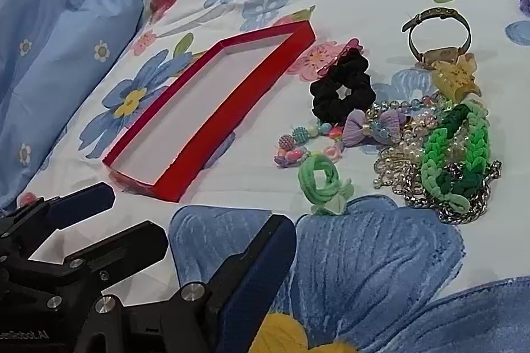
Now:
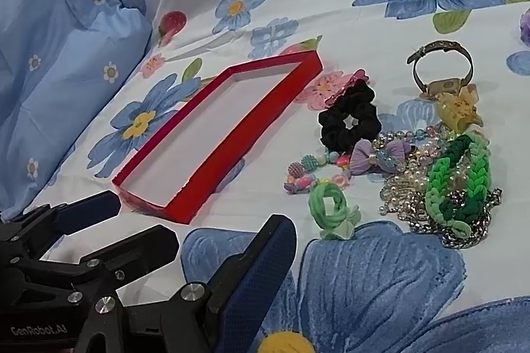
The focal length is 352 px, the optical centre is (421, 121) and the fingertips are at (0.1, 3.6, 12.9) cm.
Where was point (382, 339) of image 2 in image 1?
[376, 321]
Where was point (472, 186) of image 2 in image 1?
[471, 158]
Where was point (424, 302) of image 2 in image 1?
[420, 281]
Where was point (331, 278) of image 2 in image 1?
[322, 256]
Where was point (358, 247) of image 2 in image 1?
[350, 223]
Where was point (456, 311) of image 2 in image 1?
[455, 291]
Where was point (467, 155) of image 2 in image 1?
[465, 125]
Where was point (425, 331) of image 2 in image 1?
[422, 313]
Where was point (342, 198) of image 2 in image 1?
[334, 171]
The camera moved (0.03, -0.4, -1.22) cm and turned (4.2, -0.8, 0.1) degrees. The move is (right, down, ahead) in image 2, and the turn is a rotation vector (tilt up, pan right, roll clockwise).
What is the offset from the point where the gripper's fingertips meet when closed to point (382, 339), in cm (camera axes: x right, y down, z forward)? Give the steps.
Same point in image 1: (376, 321)
Lens distortion: too large to triangulate
Depth by eye ≈ 15.4 cm
Right of the camera ≈ -2.0 cm
Down from the camera ≈ 11.1 cm
From the fingertips = (right, down, depth) - fingertips = (-2.0, 11.1, 15.4) - (0.1, 3.6, 12.9) = (-2.1, 7.5, 2.5) cm
Between the fingers? no
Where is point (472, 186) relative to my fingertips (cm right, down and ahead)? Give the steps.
Same point in image 1: (471, 158)
Lens distortion: small
With the camera's turn undone = (471, 158) rotated by (-4.2, 0.8, -0.1) degrees = (477, 184)
Disparity in x = 477 - 472 = 5 px, too small to triangulate
Depth by eye ≈ 22.7 cm
Right of the camera = (x - centre x) · depth / focal length = (472 - 421) · 22.7 / 352 = 3.3 cm
Down from the camera = (y - centre y) · depth / focal length = (186 - 121) · 22.7 / 352 = 4.2 cm
From the fingertips = (right, down, depth) - fingertips = (3.3, 4.2, 22.7) - (0.1, 3.6, 12.9) = (3.2, 0.6, 9.8) cm
Between the fingers? no
